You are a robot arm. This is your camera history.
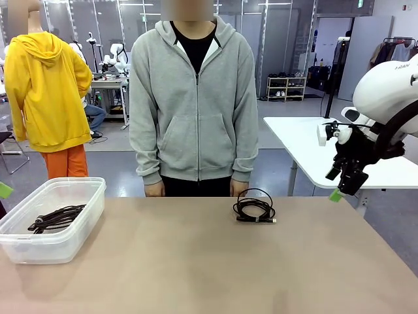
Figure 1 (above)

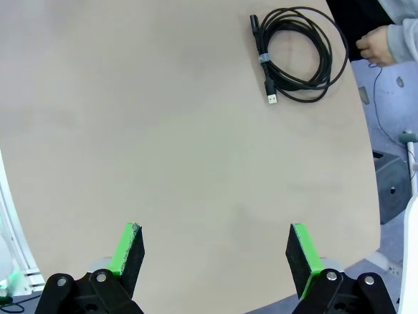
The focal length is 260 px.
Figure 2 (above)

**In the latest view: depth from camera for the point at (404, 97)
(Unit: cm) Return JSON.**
{"value_cm": 137.6}

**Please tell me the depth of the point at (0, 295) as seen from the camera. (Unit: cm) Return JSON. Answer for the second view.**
{"value_cm": 41.5}

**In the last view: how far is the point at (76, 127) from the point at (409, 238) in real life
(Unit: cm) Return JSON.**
{"value_cm": 67.7}

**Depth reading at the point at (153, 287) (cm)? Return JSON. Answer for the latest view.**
{"value_cm": 35.5}

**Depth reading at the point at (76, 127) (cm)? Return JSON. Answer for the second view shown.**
{"value_cm": 33.5}

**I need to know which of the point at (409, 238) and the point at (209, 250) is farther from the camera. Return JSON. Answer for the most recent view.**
{"value": "point at (409, 238)"}

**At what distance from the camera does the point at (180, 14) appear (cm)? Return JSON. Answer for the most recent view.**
{"value_cm": 35.0}

